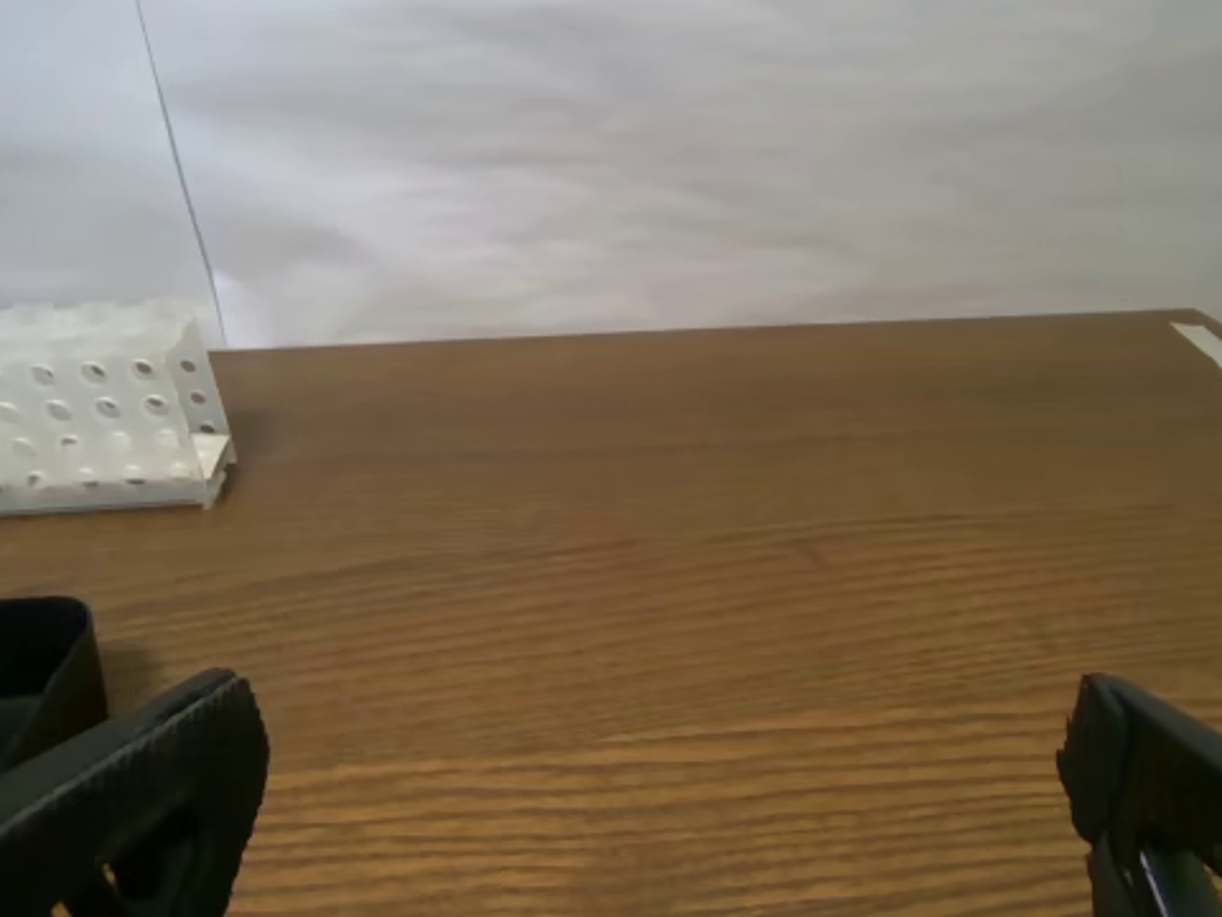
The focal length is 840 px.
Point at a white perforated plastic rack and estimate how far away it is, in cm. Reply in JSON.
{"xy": [34, 408], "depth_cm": 40.4}
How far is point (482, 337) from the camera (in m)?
0.625
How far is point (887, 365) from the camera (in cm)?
60.0
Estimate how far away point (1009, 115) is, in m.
0.591
